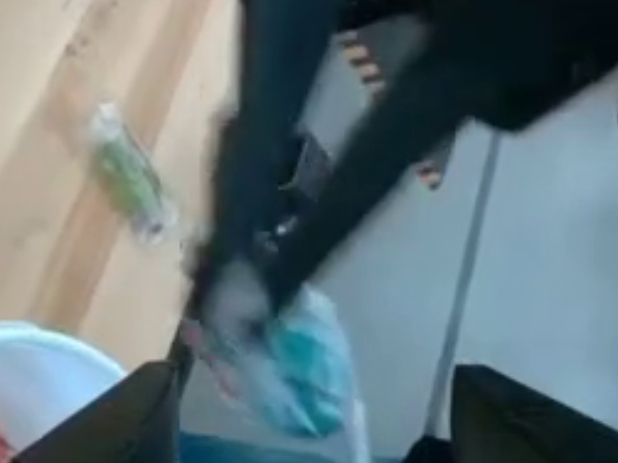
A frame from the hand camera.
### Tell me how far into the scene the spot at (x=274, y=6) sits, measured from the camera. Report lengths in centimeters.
12.6 cm.

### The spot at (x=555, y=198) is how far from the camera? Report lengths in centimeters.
330.4 cm.

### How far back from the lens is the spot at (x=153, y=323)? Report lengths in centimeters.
44.5 cm.

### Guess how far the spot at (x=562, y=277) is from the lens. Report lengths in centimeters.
327.5 cm.

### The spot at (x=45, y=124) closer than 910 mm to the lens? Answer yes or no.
Yes.

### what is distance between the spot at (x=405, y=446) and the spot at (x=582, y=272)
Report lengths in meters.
1.558 m.

